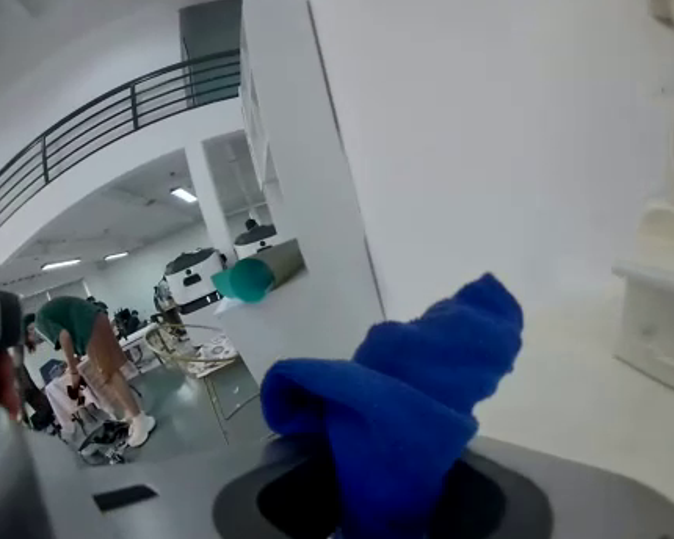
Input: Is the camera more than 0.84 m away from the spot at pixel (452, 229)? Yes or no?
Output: no
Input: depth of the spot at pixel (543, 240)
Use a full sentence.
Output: Looking through the camera, the spot at pixel (543, 240) is about 0.274 m away.
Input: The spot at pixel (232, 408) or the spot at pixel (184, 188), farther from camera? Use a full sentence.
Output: Looking at the spot at pixel (232, 408) and the spot at pixel (184, 188), the one further back is the spot at pixel (184, 188).
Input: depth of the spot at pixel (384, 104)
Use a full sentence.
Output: The camera's distance to the spot at pixel (384, 104) comes out to 0.551 m.
